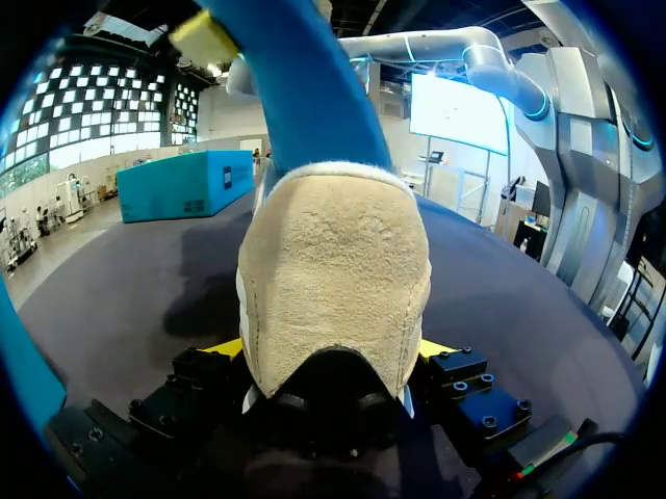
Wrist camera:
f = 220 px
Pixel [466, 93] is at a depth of 51.4 inches.
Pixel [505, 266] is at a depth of 10.8 inches.
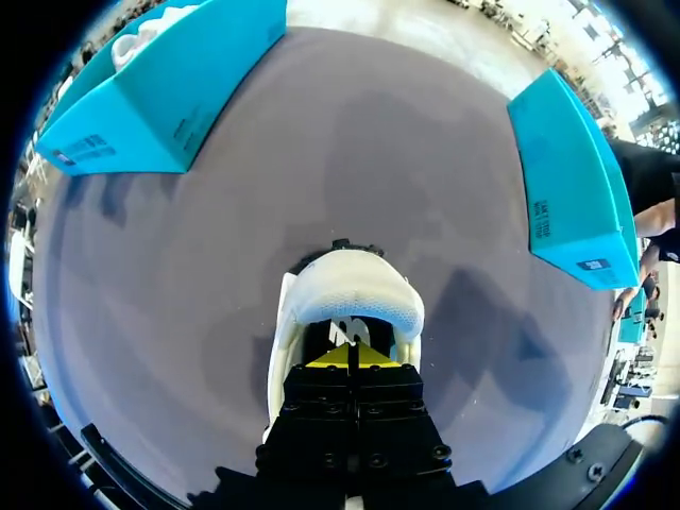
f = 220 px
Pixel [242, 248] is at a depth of 6.6 inches.
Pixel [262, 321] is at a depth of 6.5 inches.
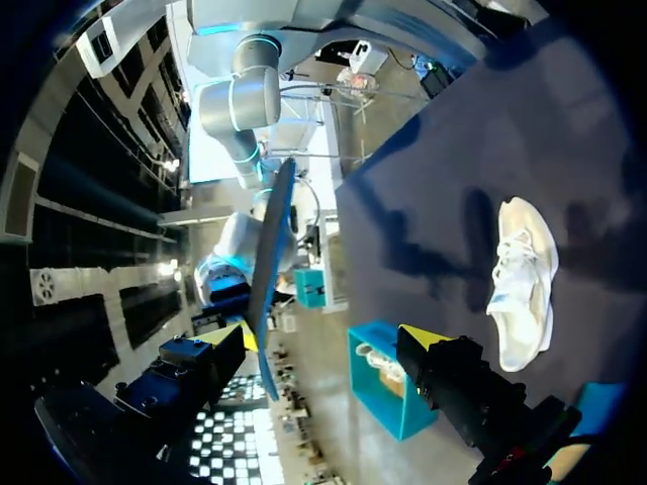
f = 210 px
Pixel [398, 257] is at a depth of 25.8 inches.
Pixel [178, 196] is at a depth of 253.7 inches.
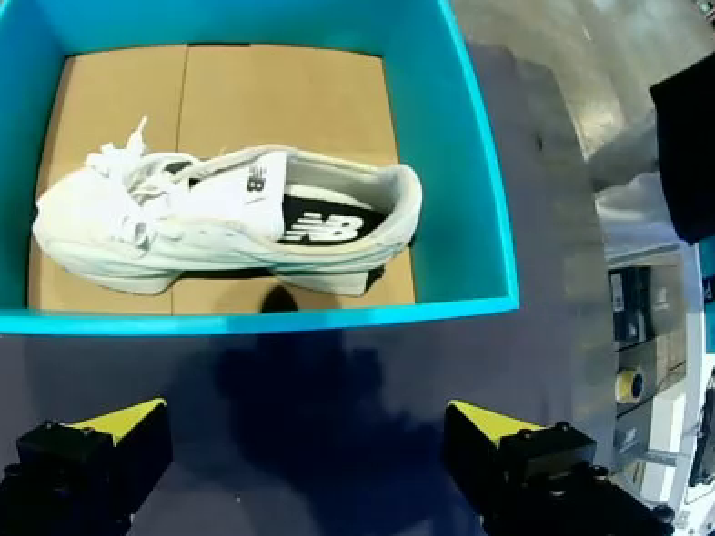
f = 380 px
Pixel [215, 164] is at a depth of 8.4 inches.
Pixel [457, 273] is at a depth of 10.9 inches.
